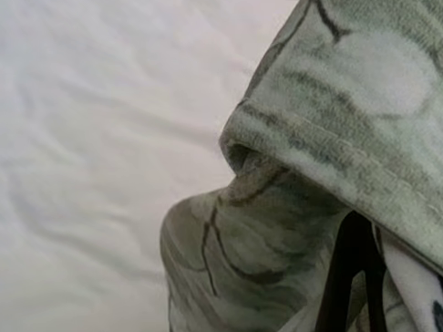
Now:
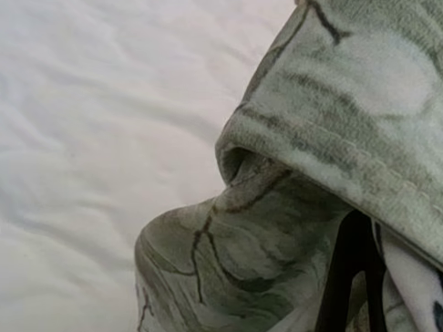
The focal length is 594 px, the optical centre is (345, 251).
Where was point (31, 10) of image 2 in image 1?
[56, 31]
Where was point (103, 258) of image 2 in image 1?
[121, 268]
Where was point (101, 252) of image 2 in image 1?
[120, 262]
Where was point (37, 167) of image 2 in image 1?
[61, 181]
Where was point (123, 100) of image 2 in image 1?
[142, 117]
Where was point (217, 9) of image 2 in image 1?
[232, 30]
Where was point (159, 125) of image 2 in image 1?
[176, 141]
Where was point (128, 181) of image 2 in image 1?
[147, 194]
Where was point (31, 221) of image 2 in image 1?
[55, 232]
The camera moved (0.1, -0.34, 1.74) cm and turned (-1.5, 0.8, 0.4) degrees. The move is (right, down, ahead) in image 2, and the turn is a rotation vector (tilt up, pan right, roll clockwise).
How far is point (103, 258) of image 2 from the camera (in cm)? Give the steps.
Match in image 1: (121, 268)
Lens distortion: small
Corrected for the turn = (121, 268) rotated by (1.5, -0.8, -0.4) degrees = (112, 254)
Disparity in x = 112 - 103 = 9 px, too small to triangulate
Estimated depth ≈ 43.8 cm
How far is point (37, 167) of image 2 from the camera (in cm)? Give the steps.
Match in image 1: (61, 181)
Lens distortion: small
Corrected for the turn = (61, 181) rotated by (1.5, -0.8, -0.4) degrees = (49, 167)
Disparity in x = 49 - 37 = 12 px
Pixels from centre = 49 - 345 = -296 px
Depth = (focal length × move right - pixels from centre × move ahead) / disparity = (594 × 0.1 - (-296) × 1.74) / 12 = (59.4 - (-515.04)) / 12 = 574.44 / 12 = 47.9 cm
